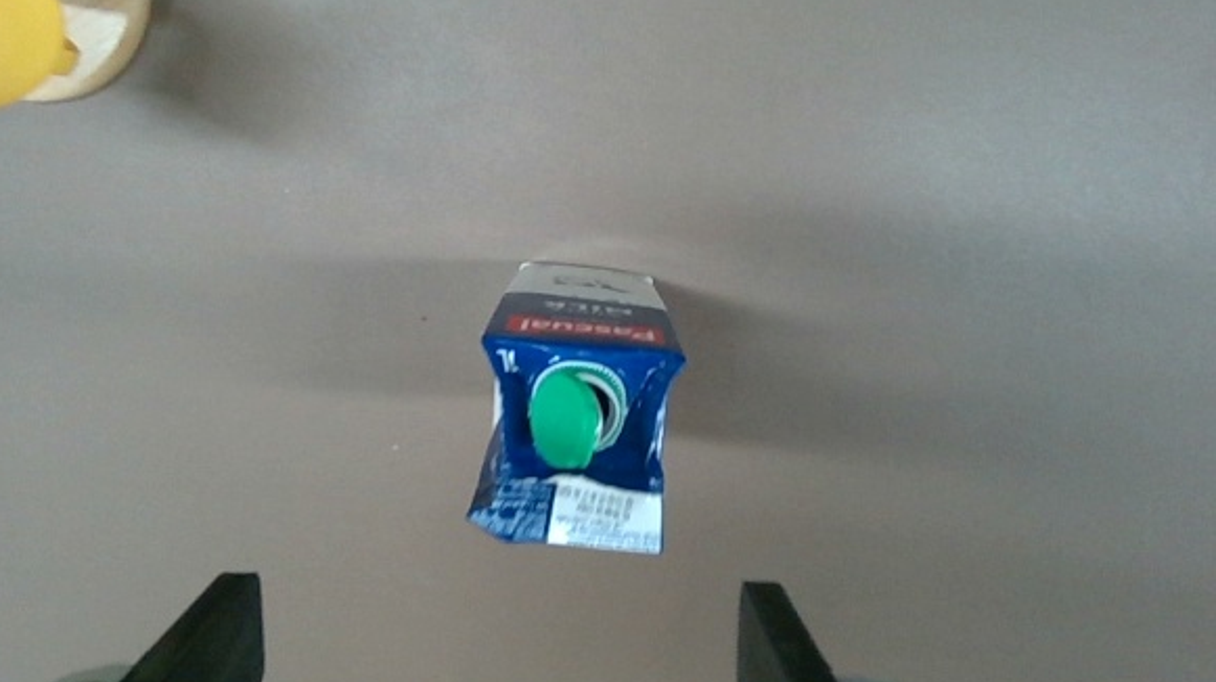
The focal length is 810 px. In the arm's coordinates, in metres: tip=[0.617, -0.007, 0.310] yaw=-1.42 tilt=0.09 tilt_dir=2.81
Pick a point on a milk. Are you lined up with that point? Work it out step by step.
Milk: pixel (578, 423)
Where the gripper would land: (535, 450)
Error right in the picture ≈ 0.015 m
Error up in the picture ≈ 0.010 m
Picture right, in the arm's axes = (cos(yaw), sin(yaw)) = (cos(-1.42), sin(-1.42)) = (0.150, -0.989)
Picture up, in the arm's axes = (-sin(yaw), cos(yaw)) = (0.989, 0.150)
Move = error right × picture right + error up × picture up = 0.015 × (0.150, -0.989) + 0.010 × (0.989, 0.150) = (0.012, -0.013) m
Target = tip + move = (0.617, -0.007) + (0.012, -0.013) = (0.629, -0.020) m
Length of the move = √(0.012² + (-0.013)²) = 0.018 m
Lined up (within 0.02 m)? 0.018 < 0.02, so yes
